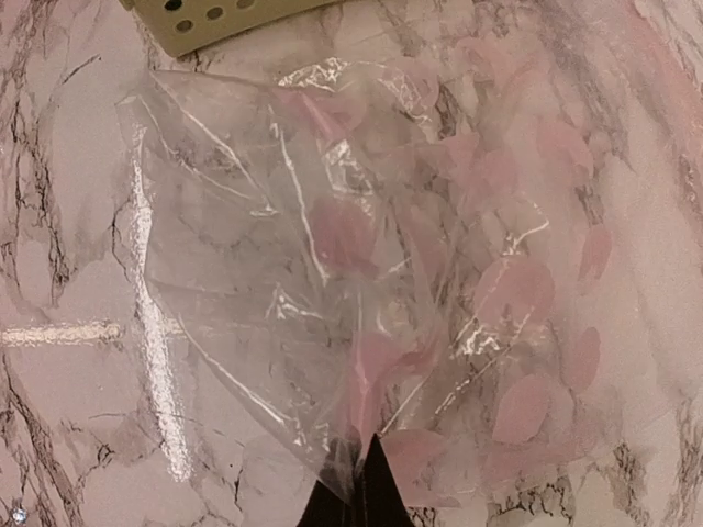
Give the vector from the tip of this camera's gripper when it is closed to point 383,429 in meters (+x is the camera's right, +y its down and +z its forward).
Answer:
(0.016, 0.019, 0.054)

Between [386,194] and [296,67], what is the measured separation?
7.6 cm

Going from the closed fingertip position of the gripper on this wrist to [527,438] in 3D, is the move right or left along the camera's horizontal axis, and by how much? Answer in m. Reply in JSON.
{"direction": "right", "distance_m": 0.086}

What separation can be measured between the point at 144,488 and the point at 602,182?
276 mm

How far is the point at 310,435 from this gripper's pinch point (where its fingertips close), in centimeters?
5.9

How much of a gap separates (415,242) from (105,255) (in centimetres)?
14.0

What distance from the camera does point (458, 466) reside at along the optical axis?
0.485ft

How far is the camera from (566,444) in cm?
15.1

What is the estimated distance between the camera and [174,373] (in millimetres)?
148

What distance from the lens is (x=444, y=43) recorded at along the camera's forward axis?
6.62 inches

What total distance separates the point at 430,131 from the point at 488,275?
0.069 metres

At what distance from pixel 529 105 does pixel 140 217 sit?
0.197 m

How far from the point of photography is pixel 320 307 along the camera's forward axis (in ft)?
0.500

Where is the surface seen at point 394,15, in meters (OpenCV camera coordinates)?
(0.027, -0.128, 0.169)

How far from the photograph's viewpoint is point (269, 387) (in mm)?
148

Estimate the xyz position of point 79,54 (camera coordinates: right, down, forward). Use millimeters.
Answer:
(-153, -120, 161)

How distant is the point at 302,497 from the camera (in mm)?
144

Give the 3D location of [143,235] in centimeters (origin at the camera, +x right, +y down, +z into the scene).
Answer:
(-8.9, -1.1, 15.3)

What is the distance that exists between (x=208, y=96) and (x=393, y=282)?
121 mm

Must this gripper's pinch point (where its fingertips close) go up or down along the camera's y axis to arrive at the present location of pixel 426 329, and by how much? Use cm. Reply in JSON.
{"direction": "up", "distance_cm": 2.3}

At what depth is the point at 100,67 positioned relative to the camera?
161 mm

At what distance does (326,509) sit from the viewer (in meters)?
0.062
